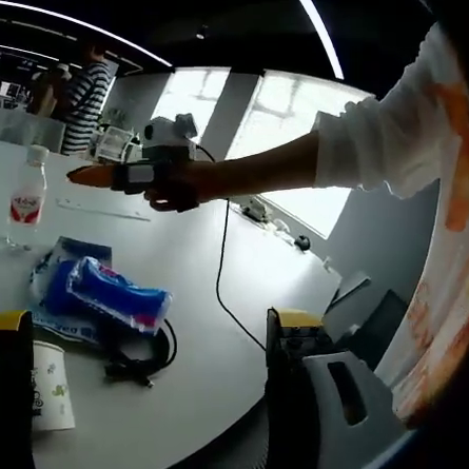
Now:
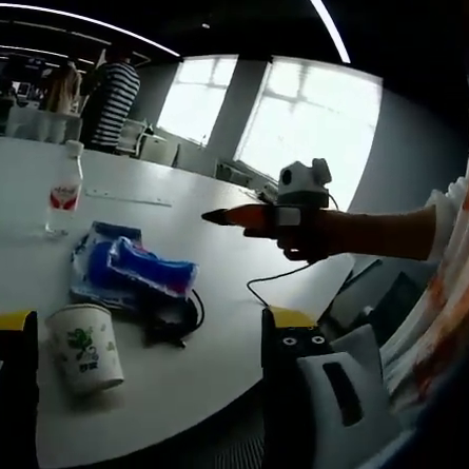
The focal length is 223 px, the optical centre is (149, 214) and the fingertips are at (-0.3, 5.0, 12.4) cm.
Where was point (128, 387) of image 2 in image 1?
[82, 431]
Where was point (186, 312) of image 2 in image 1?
[155, 346]
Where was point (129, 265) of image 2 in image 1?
[92, 290]
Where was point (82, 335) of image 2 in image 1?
[30, 374]
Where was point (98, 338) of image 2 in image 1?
[44, 382]
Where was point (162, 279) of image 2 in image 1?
[129, 309]
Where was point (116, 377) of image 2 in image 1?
[64, 427]
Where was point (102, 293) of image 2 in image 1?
[59, 322]
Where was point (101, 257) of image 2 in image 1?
[61, 280]
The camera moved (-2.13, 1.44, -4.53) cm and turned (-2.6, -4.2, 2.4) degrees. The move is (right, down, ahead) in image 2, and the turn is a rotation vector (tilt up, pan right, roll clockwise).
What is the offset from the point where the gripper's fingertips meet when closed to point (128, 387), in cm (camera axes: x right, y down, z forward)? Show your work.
Same point in image 1: (82, 431)
Lens distortion: too large to triangulate
Depth by eye ≈ 18.7 cm
Right of the camera ≈ -2.4 cm
Down from the camera ≈ 18.8 cm
Offset = (right, down, depth) - fingertips = (-2.4, 18.8, 18.7) - (-0.3, 5.0, 12.4) = (-2.1, 13.8, 6.3) cm
Between the fingers? no
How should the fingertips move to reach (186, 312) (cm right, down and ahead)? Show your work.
Same point in image 1: (155, 346)
Lens distortion: too large to triangulate
Depth by eye ≈ 31.7 cm
Right of the camera ≈ 5.6 cm
Down from the camera ≈ 15.2 cm
Offset = (right, down, depth) - fingertips = (5.6, 15.2, 31.7) - (-0.3, 5.0, 12.4) = (5.9, 10.2, 19.3) cm
Between the fingers? no
